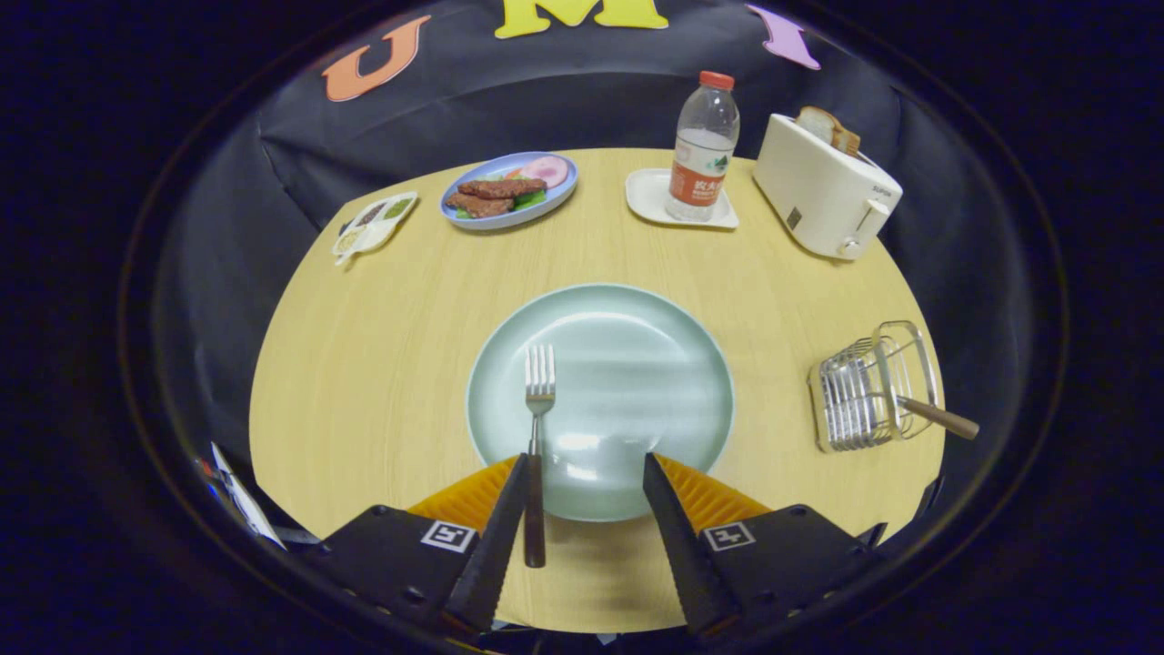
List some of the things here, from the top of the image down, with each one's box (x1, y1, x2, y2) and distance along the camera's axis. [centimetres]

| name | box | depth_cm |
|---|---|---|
| plastic bottle | [665, 71, 739, 222] | 20.0 |
| blue oval plate | [440, 151, 578, 230] | 31.9 |
| pink ham slice | [520, 156, 568, 188] | 37.9 |
| white square plate | [626, 168, 739, 230] | 36.0 |
| light green plate | [467, 285, 734, 521] | 23.1 |

